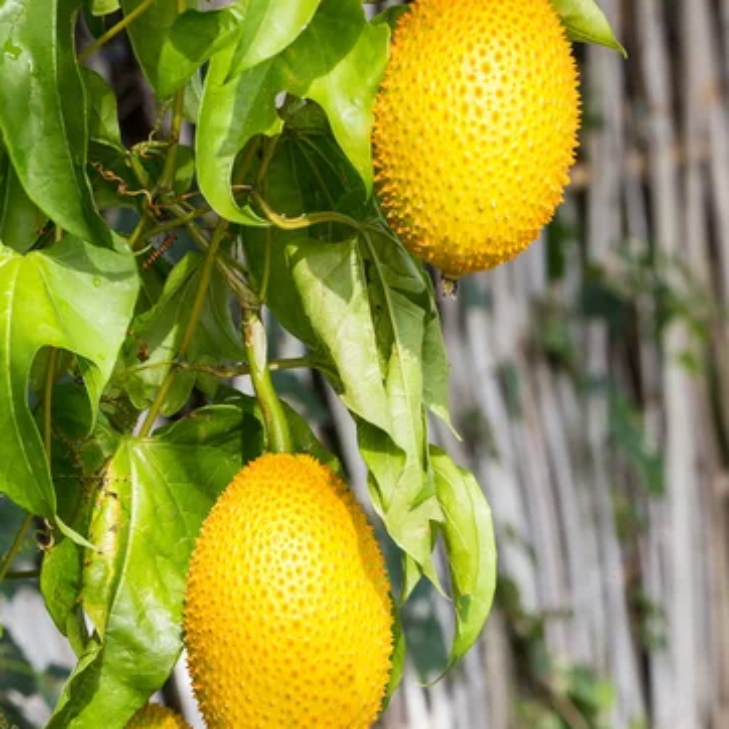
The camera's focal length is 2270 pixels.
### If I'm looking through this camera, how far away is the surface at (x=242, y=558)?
835 mm

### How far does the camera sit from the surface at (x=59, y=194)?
848 mm

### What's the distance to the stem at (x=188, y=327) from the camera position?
913 mm

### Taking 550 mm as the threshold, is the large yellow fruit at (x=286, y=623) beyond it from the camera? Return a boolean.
true

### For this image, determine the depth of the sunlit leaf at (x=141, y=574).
891 mm

